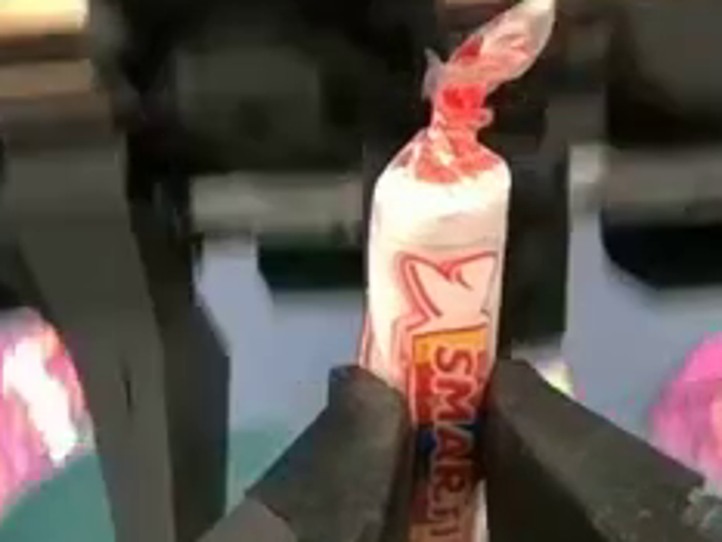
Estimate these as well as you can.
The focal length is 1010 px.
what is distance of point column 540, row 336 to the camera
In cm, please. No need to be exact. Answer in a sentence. The z-distance from the camera to point column 540, row 336 is 17 cm.
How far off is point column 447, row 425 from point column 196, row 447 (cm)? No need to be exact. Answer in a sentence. The estimated distance from point column 447, row 425 to point column 196, row 447 is 5 cm.
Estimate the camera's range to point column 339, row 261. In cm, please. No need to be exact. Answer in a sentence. The camera sees point column 339, row 261 at a depth of 18 cm.
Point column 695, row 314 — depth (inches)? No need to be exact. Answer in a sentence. The range from the camera to point column 695, row 314 is 16 in.
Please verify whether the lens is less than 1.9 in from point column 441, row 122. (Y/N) N
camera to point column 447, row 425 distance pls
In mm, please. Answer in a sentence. The depth of point column 447, row 425 is 102 mm.
